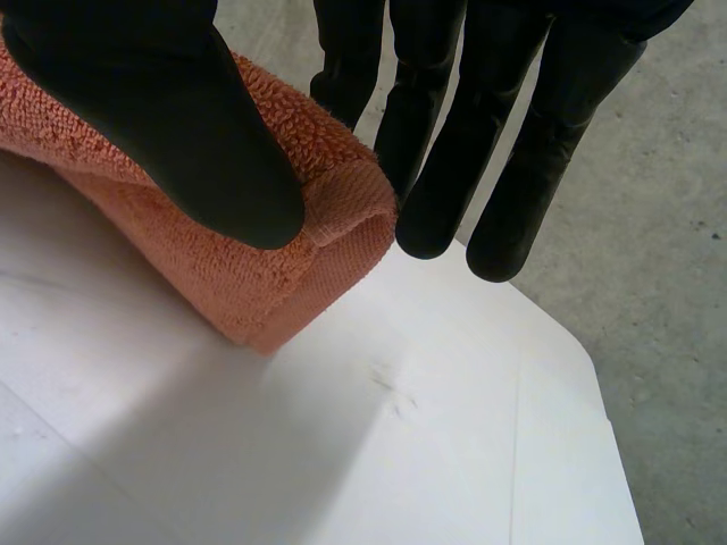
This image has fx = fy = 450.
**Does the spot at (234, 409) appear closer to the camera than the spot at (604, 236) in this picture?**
Yes.

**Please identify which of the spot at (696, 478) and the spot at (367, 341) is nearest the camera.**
spot at (367, 341)

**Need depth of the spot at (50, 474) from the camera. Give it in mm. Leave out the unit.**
156

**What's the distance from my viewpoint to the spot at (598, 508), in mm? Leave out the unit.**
337

